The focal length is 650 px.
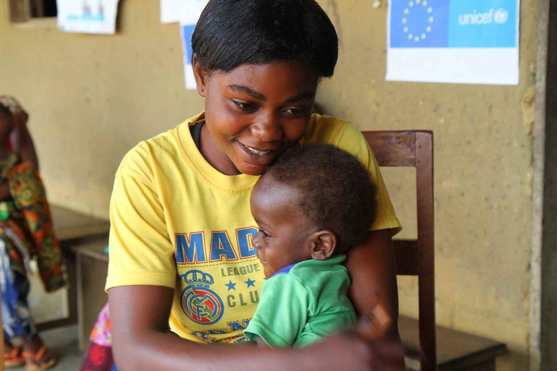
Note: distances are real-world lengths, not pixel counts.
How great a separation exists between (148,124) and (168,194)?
8.91ft

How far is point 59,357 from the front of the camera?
3.93 metres

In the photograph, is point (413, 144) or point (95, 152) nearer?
point (413, 144)

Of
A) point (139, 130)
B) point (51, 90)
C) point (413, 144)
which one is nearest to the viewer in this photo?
point (413, 144)

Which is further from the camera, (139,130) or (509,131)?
(139,130)

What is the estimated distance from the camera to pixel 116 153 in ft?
14.6

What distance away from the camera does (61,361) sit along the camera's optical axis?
387cm

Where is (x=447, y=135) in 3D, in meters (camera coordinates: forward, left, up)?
(2.54, -0.66, 0.20)

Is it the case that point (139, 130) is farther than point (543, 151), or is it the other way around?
point (139, 130)

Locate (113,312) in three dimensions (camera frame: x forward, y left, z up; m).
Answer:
(1.38, 0.35, -0.27)

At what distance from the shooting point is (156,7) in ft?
12.6

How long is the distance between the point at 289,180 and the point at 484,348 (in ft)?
4.38

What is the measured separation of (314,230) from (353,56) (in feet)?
5.13

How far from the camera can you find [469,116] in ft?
8.09

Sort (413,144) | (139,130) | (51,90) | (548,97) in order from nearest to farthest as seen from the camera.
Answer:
(413,144)
(548,97)
(139,130)
(51,90)

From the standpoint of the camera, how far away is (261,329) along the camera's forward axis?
1.27 meters

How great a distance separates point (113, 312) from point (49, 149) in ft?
13.4

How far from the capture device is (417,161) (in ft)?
6.04

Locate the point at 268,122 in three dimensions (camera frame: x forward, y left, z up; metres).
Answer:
(1.36, 0.02, 0.13)

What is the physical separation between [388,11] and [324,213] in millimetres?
1479

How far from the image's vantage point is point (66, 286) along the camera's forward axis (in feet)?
12.6

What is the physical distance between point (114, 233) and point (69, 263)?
2.95 metres

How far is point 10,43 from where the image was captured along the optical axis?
17.2 feet
